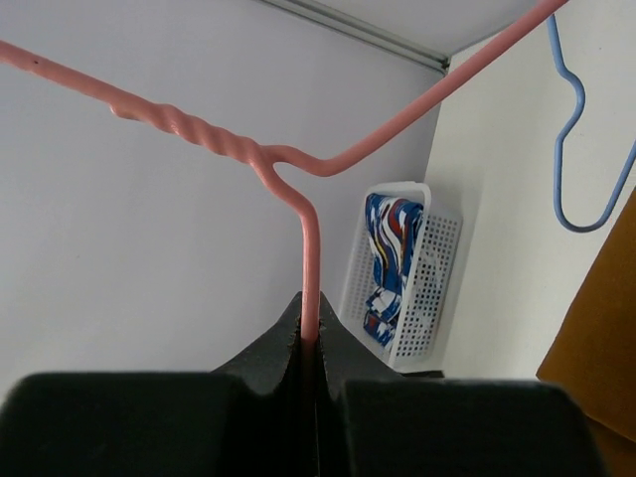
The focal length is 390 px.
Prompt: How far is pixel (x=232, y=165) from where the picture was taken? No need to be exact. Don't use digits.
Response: seventy-eight centimetres

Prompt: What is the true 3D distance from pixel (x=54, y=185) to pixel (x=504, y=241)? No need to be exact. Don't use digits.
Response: seventy-seven centimetres

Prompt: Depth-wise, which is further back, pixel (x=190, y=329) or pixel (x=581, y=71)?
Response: pixel (x=190, y=329)

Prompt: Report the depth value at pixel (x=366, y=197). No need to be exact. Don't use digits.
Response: eighty-five centimetres

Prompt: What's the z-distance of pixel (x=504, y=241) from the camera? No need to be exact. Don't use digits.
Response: sixty centimetres

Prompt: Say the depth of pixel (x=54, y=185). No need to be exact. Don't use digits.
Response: sixty-nine centimetres

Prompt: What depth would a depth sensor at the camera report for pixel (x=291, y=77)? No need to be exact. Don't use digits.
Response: eighty centimetres

